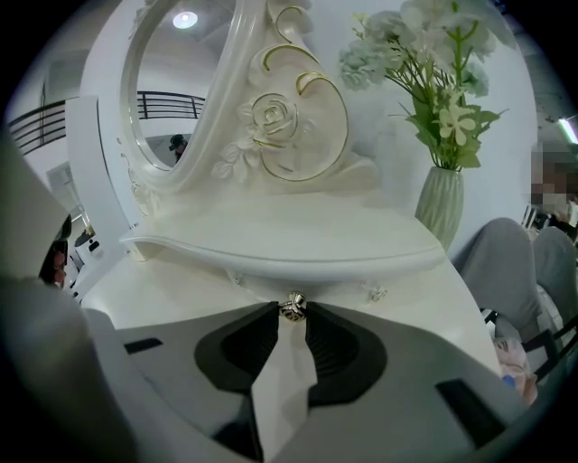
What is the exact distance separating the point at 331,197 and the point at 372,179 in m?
0.058

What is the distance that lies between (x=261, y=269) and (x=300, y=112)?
0.538 feet

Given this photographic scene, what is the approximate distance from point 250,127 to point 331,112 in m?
0.101

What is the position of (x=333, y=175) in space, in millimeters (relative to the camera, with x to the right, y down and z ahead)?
(52, -72, 156)

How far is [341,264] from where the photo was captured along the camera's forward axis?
0.069 m

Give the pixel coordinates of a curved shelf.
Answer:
[289,244]

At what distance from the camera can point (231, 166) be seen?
18.8 cm

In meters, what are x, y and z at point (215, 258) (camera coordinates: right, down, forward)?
(-0.054, 0.017, 0.089)

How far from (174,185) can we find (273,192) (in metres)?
0.226

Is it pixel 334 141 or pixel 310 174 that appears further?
pixel 310 174

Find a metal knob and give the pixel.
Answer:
(293, 308)

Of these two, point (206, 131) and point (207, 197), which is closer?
point (206, 131)

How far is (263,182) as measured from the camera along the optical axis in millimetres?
189

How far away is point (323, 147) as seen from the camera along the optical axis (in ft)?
0.465

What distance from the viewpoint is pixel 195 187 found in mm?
227

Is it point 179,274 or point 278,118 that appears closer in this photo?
point 278,118

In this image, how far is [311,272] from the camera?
0.273 ft

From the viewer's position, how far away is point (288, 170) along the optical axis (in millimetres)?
168

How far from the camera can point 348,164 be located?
0.145m
